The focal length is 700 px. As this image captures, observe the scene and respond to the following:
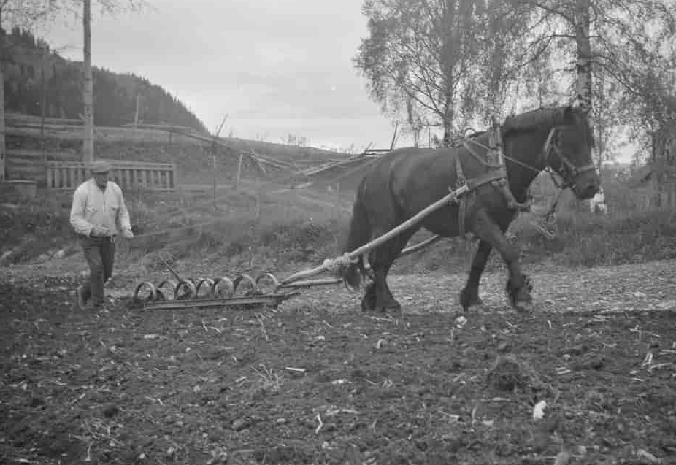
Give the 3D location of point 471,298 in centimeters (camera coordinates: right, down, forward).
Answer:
(156, 77, 815)

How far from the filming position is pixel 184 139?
96.5 feet

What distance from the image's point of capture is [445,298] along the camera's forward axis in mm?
10335

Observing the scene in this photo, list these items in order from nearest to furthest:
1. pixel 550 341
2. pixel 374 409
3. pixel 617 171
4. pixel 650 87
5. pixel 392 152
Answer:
pixel 374 409 < pixel 550 341 < pixel 392 152 < pixel 650 87 < pixel 617 171

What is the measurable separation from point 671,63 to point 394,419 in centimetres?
1441

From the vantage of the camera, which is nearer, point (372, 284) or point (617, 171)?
point (372, 284)

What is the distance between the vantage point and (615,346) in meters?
5.23

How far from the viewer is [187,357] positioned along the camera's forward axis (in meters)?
6.17

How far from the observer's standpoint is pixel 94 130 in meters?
28.5

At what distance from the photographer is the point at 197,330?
7404mm

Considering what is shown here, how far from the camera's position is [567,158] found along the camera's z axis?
7.07m

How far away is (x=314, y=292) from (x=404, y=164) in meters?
4.51

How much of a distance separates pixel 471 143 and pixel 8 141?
944 inches

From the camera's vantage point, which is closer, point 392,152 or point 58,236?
point 392,152

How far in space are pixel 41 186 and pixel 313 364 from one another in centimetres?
2118

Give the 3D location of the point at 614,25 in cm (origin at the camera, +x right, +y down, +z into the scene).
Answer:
(612, -457, 1553)

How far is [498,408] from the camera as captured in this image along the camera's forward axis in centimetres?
420

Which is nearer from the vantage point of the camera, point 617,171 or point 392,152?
point 392,152

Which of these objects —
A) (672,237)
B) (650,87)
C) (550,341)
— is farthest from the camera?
(650,87)

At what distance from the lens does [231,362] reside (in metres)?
5.81

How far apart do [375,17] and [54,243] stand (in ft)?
43.5

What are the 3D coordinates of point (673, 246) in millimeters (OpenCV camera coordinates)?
(5840, 242, 12236)

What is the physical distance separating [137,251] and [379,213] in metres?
11.2
